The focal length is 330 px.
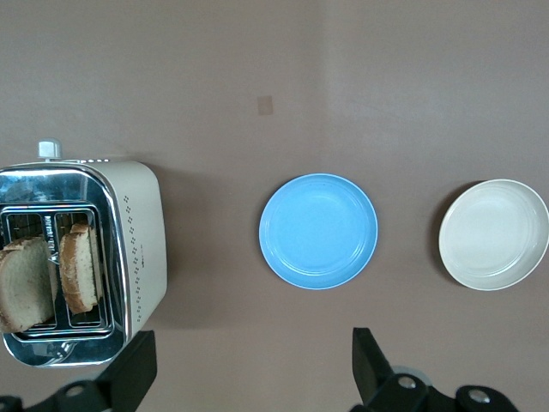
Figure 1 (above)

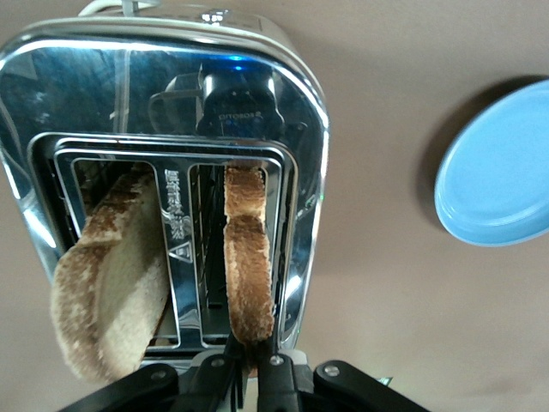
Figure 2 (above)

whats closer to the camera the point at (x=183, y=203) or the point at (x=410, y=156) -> The point at (x=183, y=203)
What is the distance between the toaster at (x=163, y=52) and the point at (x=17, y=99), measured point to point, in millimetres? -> 63 mm
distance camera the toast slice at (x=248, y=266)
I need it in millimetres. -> 128 mm
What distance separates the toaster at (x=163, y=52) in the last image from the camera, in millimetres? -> 126 mm
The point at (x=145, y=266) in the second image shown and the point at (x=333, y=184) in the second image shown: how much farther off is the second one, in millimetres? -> 179 mm
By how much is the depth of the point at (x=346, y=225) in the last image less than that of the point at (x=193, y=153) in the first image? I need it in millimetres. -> 136 mm
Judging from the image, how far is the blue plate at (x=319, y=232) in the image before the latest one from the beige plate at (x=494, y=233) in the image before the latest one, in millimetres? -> 306 mm
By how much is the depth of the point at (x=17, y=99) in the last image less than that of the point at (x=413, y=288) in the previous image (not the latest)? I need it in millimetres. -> 469 mm
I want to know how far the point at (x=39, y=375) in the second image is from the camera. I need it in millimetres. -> 535 mm
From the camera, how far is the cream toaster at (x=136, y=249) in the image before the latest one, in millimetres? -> 425 mm
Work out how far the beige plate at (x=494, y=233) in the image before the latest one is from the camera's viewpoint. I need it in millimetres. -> 573 mm
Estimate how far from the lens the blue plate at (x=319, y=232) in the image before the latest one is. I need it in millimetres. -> 567 mm
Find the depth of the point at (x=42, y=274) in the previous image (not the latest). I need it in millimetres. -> 392 mm
